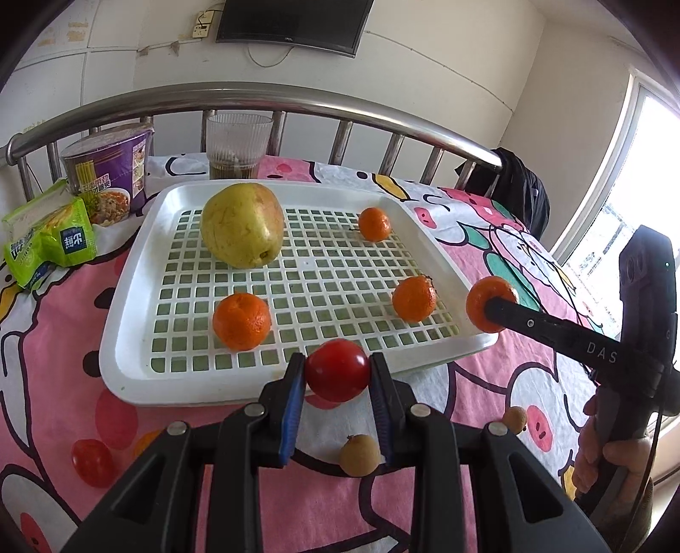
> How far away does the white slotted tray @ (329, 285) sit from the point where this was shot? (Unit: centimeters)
Approximately 22.9 centimeters.
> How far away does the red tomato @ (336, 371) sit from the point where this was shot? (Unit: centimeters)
Approximately 10.5 centimeters.
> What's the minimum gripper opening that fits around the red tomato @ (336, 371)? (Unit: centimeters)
Approximately 2.8 centimeters.
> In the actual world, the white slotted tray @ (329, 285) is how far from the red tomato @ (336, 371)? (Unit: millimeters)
Just about 131 millimeters.
